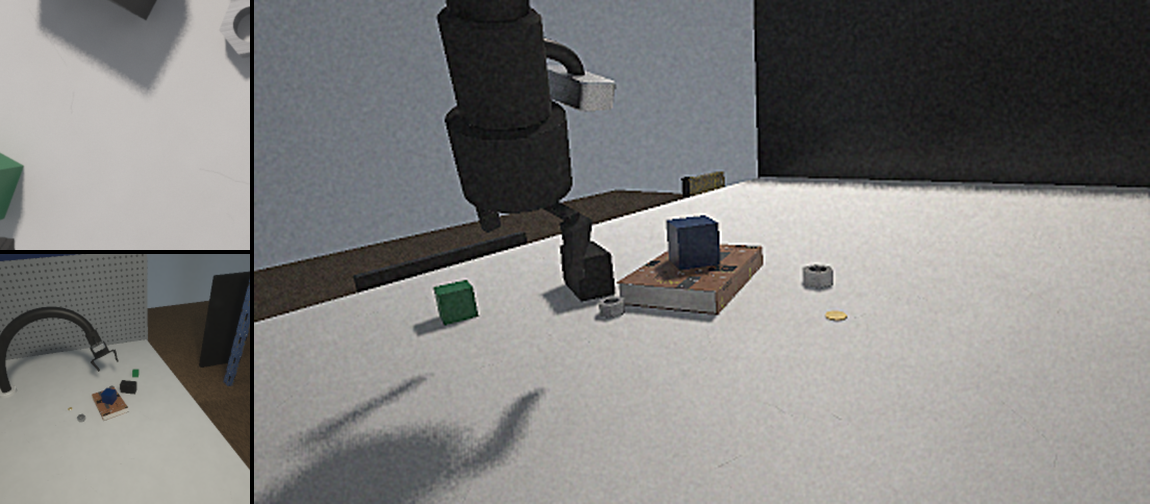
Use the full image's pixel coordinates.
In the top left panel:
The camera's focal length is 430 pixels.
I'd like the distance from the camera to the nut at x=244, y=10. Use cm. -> 20 cm
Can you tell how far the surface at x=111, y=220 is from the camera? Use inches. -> 9 in
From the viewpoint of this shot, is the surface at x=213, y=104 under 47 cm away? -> Yes
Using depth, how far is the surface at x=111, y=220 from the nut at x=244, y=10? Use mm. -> 128 mm
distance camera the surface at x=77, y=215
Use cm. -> 25 cm
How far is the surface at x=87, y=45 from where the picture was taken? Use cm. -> 24 cm
